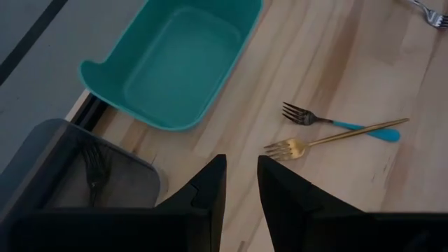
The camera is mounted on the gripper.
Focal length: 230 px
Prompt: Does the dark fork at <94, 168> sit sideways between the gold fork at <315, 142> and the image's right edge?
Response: no

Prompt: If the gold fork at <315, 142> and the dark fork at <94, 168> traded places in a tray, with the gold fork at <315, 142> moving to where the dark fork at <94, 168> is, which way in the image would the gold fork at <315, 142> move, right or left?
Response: left

